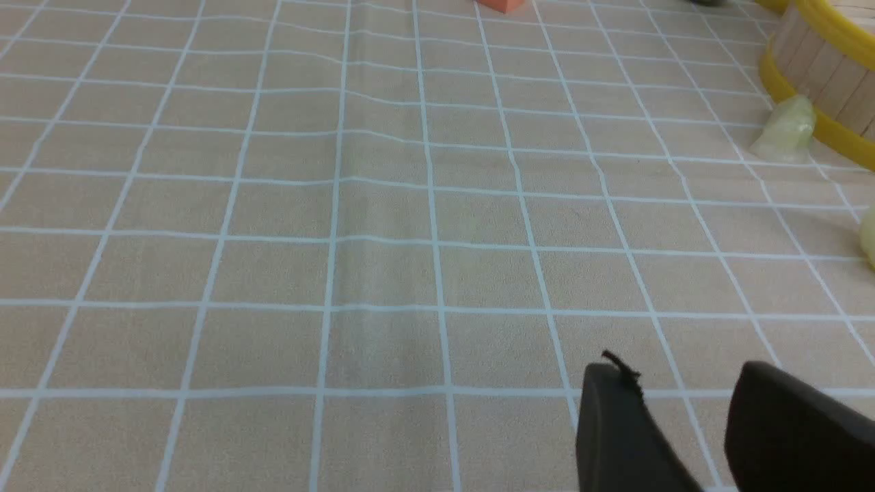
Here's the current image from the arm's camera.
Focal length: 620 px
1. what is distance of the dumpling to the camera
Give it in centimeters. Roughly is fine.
38cm
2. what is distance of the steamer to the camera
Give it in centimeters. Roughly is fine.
39cm
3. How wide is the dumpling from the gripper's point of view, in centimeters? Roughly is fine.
3cm
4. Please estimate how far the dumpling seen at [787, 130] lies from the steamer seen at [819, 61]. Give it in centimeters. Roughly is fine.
5cm
